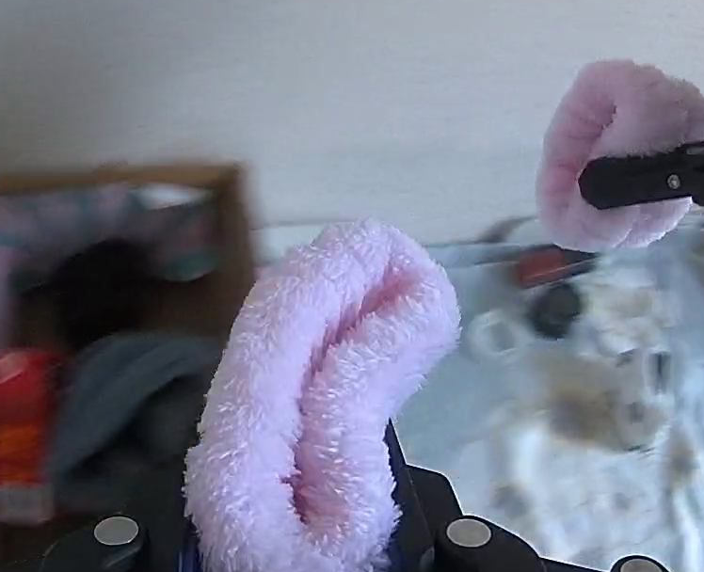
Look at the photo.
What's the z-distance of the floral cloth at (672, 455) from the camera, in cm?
33.3 cm

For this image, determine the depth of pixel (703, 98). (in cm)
16.4 cm

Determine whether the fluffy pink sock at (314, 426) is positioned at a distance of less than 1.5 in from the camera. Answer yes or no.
no

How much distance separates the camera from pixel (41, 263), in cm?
32.5 cm

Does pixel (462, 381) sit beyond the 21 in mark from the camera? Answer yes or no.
no

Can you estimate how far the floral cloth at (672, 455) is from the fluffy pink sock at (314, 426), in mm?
338 mm

